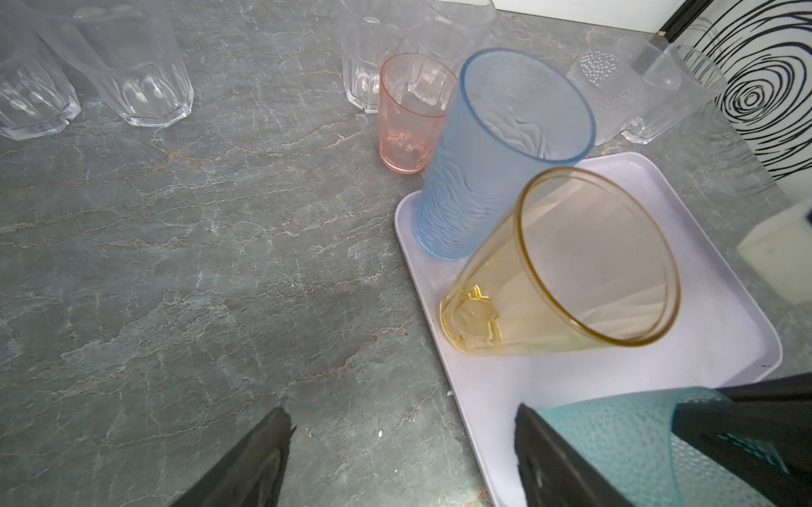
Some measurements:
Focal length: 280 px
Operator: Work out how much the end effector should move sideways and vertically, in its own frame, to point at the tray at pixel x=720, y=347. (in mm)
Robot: right 343 mm, down 129 mm
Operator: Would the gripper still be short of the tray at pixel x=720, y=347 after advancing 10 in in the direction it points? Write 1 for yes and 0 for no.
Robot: 0
